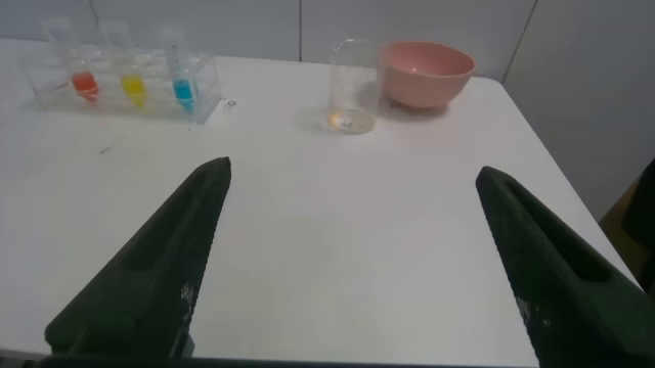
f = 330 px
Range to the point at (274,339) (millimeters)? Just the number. 249
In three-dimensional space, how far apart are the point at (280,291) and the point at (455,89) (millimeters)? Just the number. 374
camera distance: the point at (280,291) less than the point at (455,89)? Yes
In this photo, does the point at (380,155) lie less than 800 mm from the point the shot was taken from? Yes
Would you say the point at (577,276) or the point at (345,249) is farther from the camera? point at (345,249)
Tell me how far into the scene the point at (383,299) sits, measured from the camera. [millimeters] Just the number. 279
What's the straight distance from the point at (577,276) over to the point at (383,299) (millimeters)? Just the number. 215
